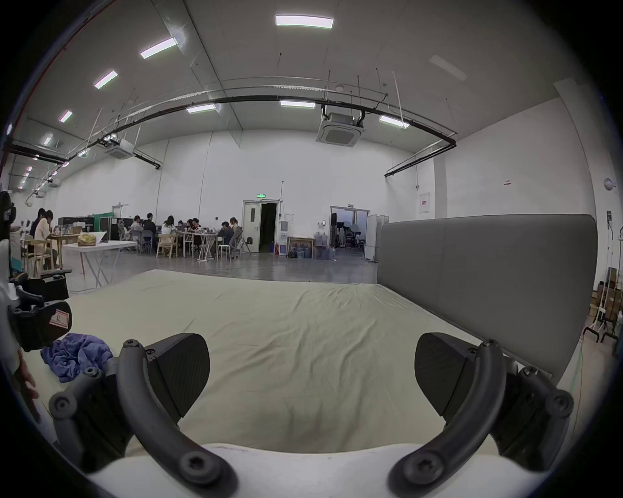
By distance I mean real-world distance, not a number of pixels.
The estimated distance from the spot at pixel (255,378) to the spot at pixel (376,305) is 79 cm.
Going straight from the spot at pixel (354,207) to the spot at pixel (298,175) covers 291 cm.
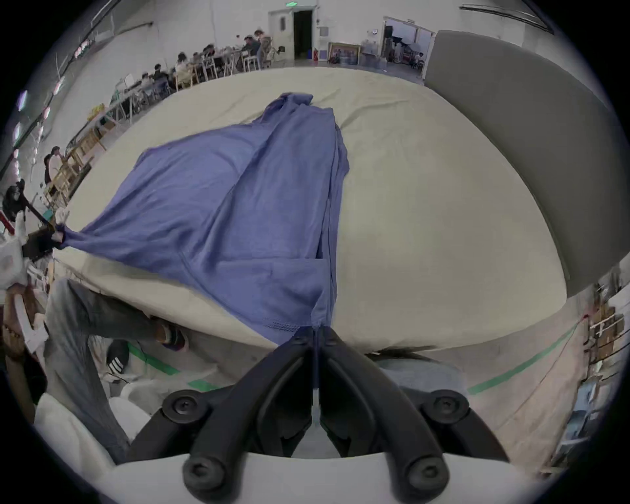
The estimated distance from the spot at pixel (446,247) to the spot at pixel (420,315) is 11 cm.
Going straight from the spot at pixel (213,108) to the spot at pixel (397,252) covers 72 cm.
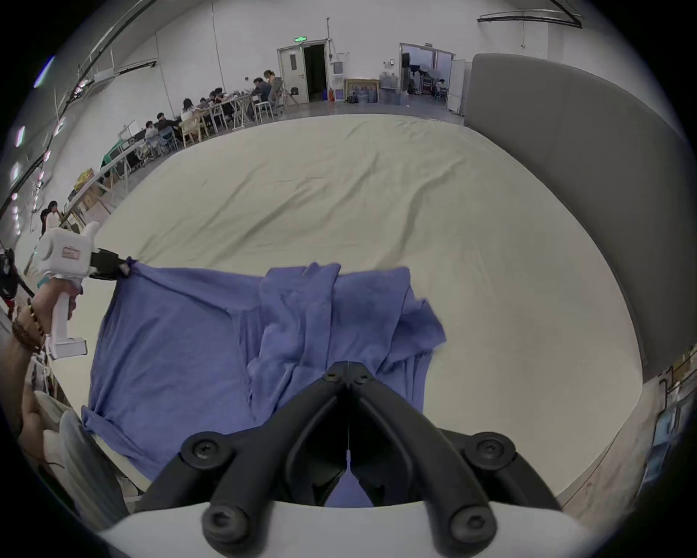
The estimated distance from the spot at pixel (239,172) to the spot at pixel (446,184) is 55 cm.
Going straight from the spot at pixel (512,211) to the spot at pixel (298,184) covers 48 cm.
